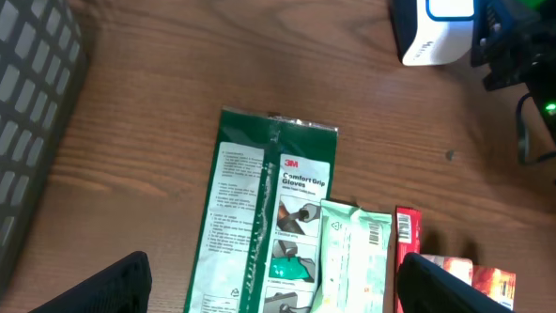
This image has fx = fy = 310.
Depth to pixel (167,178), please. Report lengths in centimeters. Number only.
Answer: 33.3
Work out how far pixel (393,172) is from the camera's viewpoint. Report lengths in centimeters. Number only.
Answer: 37.4
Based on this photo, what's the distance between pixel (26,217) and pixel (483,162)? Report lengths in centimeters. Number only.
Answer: 52.2
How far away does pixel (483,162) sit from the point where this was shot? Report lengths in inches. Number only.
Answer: 15.6
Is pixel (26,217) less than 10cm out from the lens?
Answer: no
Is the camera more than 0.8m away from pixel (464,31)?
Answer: no
